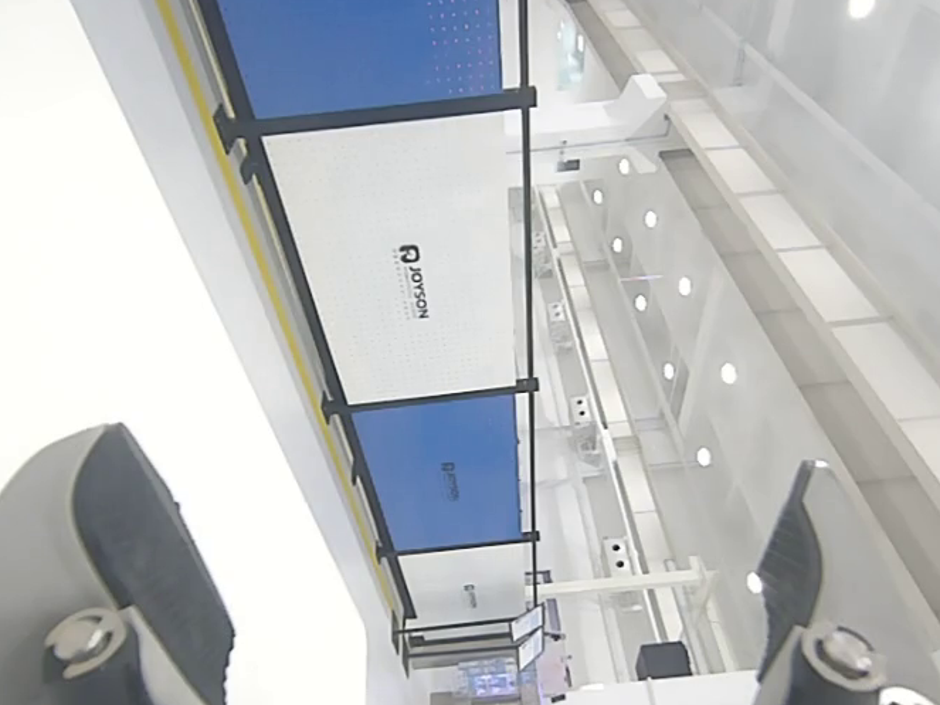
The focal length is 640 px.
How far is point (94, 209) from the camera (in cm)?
37.2
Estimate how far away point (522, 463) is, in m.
3.253
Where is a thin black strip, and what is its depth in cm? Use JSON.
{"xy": [455, 109], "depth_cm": 207.3}
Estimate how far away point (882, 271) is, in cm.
442.5
